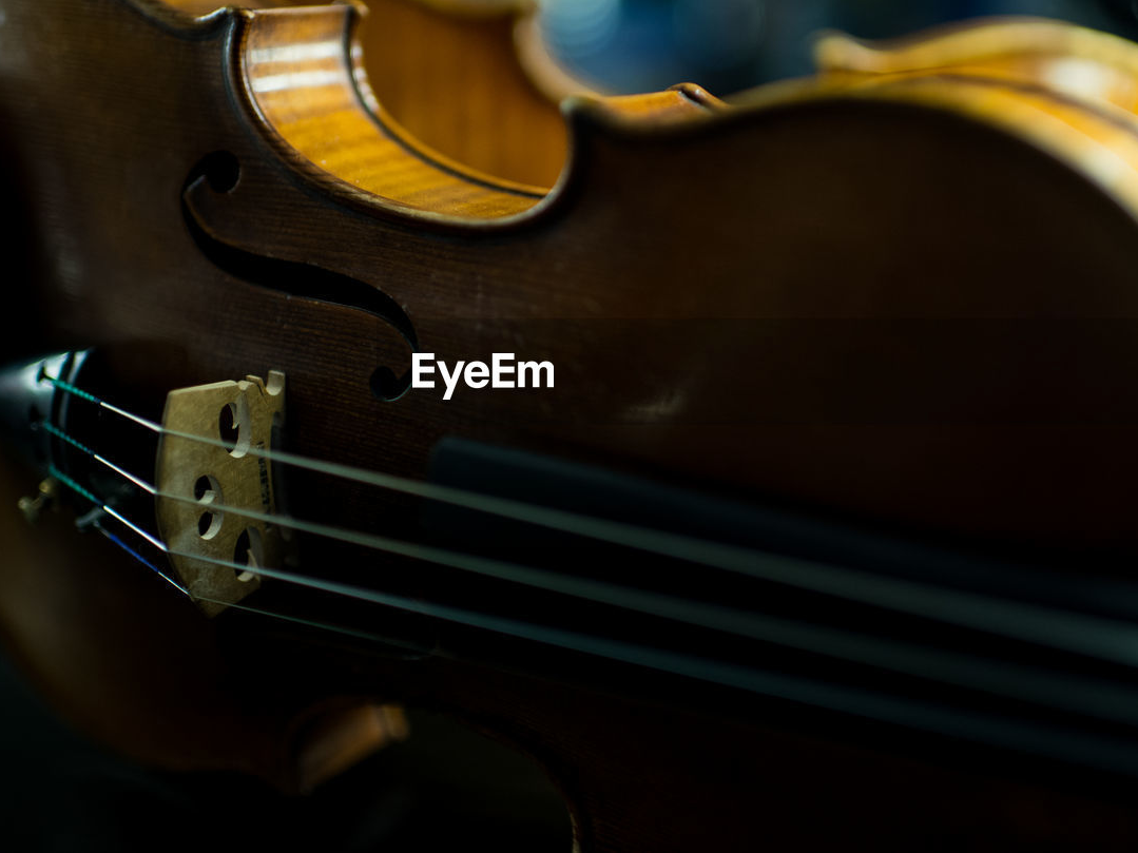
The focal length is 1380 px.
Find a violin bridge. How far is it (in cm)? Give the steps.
Position in the image: (222, 487)
Edge pixels: (213, 615), (222, 382)
Span in the image = √((222 − 213)² + (615 − 382)²) = 233 px
Physical span ≈ 3.7 cm
Depth = focal length × physical span ÷ span in the image = 1380 × 3.7 ÷ 233 = 21.9 cm
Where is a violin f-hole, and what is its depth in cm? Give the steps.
Position in the image: (281, 271)
Edge pixels: (187, 182), (408, 369)
Span in the image = √((408 − 187)² + (369 − 182)²) = 289 px
Physical span ≈ 4.8 cm
Depth = focal length × physical span ÷ span in the image = 1380 × 4.8 ÷ 289 = 22.9 cm
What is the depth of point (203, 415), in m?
0.21
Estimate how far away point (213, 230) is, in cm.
23.3
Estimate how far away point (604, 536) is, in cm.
19.2
